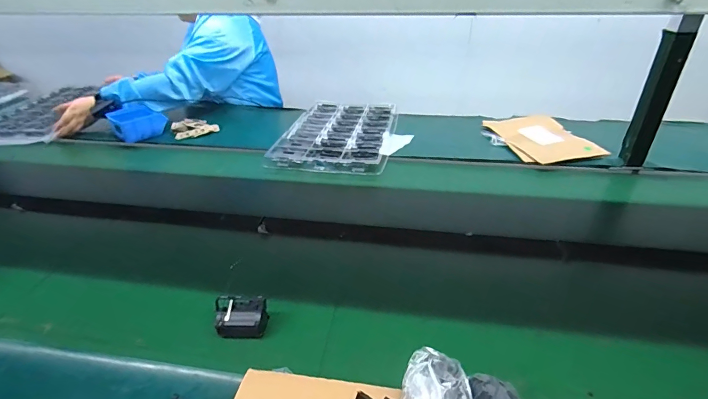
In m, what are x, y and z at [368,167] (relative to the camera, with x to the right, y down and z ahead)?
(0.034, -0.075, 0.905)

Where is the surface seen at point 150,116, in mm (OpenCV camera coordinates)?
(-530, -216, 1006)

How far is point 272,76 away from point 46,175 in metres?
0.72

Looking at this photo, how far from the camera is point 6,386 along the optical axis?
44.8 centimetres

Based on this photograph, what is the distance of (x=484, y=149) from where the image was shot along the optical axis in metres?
1.02

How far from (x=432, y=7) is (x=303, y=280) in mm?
578

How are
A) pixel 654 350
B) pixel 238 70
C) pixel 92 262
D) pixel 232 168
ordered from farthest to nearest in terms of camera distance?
1. pixel 238 70
2. pixel 232 168
3. pixel 92 262
4. pixel 654 350

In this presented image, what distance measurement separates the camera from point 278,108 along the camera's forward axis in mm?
1409

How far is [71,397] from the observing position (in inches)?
17.22

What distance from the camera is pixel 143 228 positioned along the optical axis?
797mm

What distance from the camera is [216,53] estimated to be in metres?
1.15

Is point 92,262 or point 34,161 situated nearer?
point 92,262

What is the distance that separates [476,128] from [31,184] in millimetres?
1217

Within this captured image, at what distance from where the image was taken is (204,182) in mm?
1054

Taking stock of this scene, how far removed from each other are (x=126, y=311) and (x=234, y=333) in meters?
0.19

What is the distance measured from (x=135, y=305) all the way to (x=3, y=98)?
0.95 metres

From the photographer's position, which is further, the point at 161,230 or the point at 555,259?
the point at 161,230

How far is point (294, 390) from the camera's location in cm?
40.5

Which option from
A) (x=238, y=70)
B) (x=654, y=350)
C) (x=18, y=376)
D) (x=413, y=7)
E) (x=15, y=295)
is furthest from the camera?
(x=238, y=70)

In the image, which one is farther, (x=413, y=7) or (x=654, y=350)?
(x=654, y=350)

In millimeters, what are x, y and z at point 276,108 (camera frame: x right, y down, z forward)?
(-282, -330, 1407)

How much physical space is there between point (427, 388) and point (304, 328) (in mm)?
234

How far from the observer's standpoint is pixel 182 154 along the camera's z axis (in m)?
1.05
